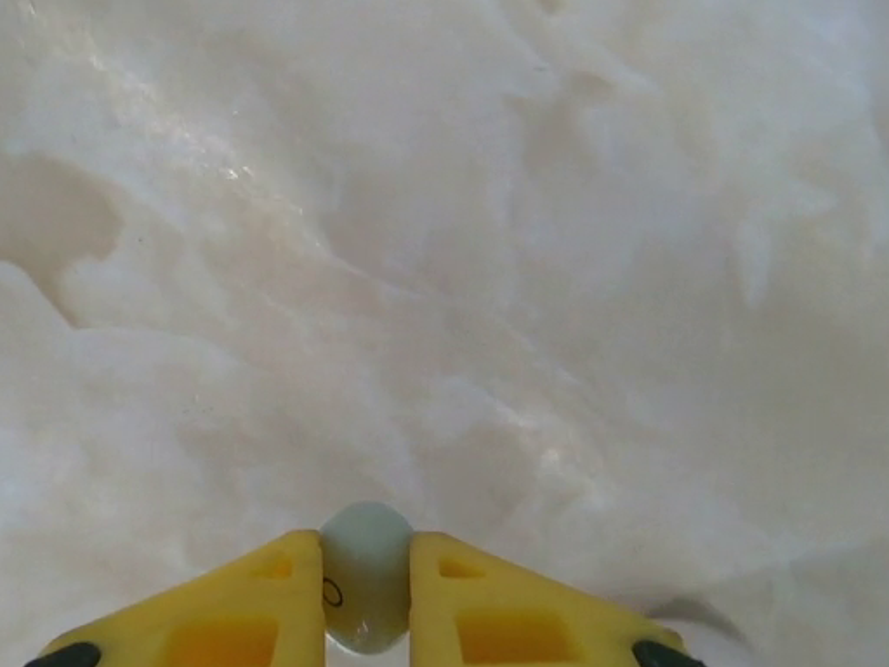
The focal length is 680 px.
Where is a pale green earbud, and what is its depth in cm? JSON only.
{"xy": [365, 581], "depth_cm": 8.5}
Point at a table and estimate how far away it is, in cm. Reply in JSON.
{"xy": [323, 202], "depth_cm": 13.3}
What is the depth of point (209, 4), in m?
0.127
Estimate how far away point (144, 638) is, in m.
0.065
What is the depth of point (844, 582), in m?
0.143
